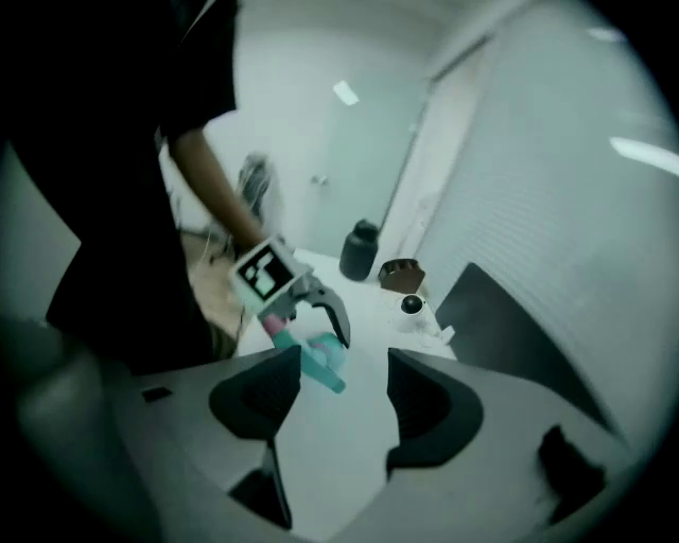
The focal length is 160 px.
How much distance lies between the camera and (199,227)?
6.251ft

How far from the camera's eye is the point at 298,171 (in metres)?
1.69

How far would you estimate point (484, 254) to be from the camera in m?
0.39

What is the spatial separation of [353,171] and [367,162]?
0.18 metres

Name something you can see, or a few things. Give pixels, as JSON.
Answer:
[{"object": "bottle", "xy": [318, 360]}]

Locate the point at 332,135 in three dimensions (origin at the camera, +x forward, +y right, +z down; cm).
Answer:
(143.6, -9.7, -147.2)

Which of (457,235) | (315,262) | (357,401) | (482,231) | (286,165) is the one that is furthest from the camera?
(286,165)

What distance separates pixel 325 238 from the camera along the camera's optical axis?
2081 millimetres

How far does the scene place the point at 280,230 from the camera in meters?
2.09

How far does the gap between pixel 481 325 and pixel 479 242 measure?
0.863 feet

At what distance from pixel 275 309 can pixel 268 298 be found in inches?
1.52

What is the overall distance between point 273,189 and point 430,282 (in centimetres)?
202.4

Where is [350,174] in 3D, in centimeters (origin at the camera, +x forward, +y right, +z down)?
(164.4, 10.3, -108.2)

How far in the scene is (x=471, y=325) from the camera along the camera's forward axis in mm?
352

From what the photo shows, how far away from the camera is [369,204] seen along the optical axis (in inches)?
70.65

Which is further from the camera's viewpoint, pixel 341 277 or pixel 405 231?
pixel 405 231

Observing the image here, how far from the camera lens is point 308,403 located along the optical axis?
0.25 m

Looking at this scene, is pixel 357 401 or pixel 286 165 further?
pixel 286 165
